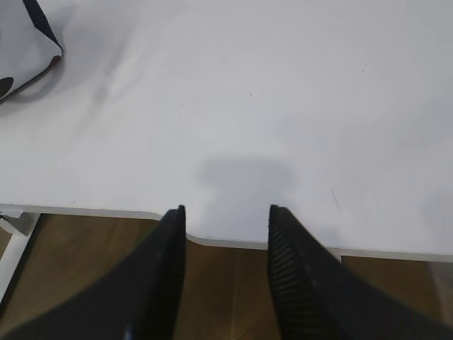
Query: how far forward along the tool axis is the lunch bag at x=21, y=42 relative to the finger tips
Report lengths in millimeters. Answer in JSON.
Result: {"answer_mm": 372}
